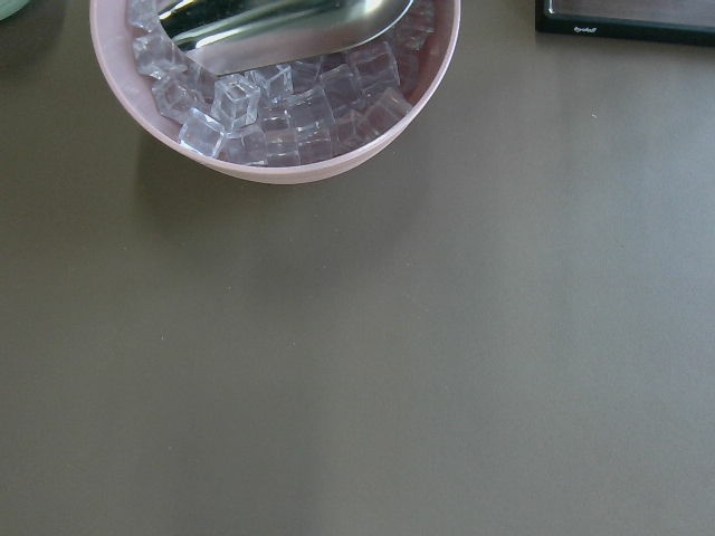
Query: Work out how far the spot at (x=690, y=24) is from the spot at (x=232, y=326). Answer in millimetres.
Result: 390 mm.
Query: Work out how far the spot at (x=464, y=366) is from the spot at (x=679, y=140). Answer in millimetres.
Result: 226 mm.
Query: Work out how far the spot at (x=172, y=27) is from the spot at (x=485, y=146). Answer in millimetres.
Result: 215 mm.
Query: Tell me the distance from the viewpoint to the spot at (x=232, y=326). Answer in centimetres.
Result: 33.8 cm.
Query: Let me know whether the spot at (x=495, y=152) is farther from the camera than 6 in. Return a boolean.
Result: True
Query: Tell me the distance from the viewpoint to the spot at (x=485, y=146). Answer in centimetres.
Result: 36.4 cm.
